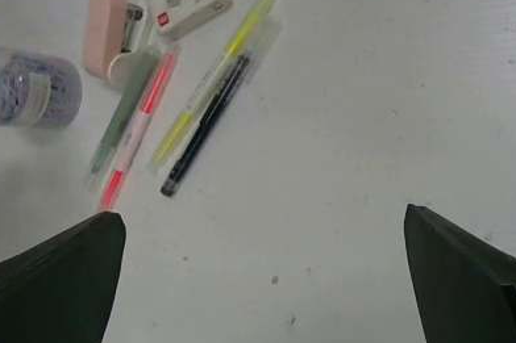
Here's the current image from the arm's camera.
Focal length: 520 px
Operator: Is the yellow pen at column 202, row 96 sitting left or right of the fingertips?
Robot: left
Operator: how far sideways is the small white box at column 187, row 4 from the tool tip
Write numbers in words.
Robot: left six centimetres
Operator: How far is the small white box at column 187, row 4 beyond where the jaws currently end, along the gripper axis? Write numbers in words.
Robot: twenty-one centimetres
